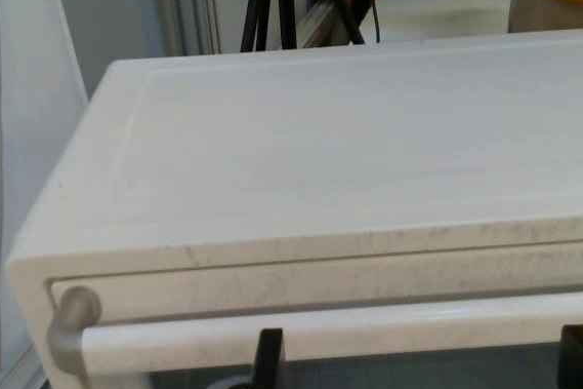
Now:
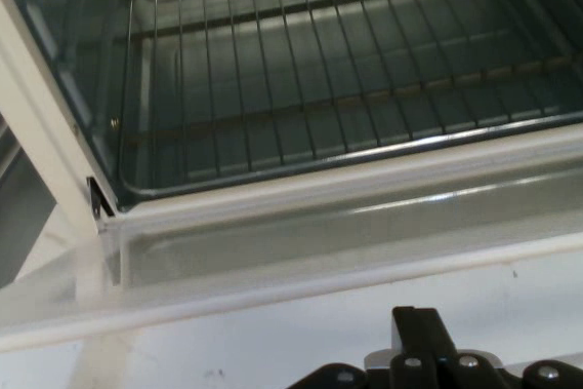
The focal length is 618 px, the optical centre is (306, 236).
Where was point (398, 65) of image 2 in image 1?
[409, 388]
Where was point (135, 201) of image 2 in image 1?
out of view
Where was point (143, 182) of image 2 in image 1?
out of view
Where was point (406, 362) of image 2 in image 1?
on the gripper
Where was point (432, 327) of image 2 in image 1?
on the gripper
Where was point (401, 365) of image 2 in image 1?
on the gripper
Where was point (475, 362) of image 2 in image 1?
on the gripper
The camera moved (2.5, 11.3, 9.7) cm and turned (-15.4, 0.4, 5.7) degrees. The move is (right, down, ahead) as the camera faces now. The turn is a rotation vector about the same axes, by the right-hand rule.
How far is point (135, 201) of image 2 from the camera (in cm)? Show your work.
Match in image 1: out of view, so can't triangulate
Depth ≈ 43.7 cm
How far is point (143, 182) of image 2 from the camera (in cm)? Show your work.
Match in image 1: out of view, so can't triangulate
Depth ≈ 45.3 cm
